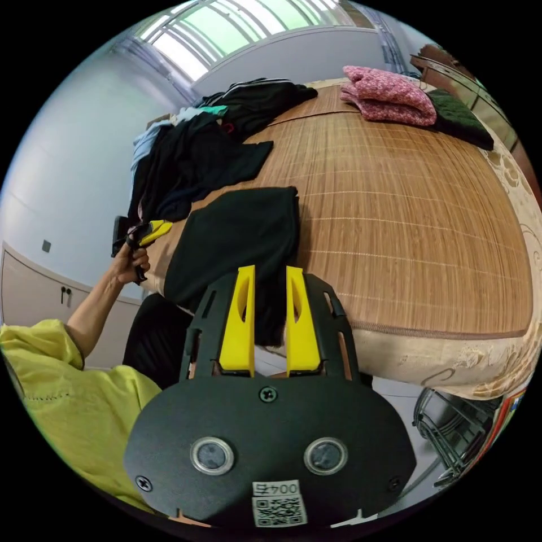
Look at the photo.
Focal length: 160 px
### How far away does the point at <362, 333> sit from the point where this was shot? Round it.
18 centimeters

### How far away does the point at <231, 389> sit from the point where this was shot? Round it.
5 centimeters

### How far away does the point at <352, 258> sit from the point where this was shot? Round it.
22 centimeters

